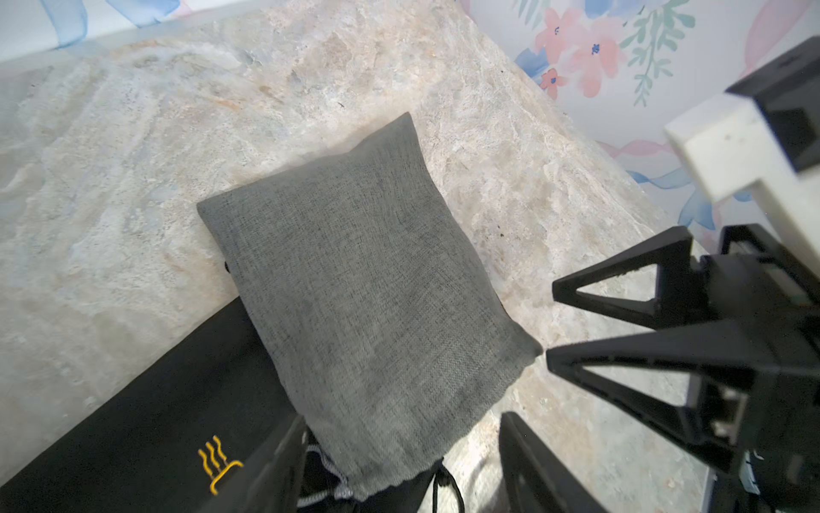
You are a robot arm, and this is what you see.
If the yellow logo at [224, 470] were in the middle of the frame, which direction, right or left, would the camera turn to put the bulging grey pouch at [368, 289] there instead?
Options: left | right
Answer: right
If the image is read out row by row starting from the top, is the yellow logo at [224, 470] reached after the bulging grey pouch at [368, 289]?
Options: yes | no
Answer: yes
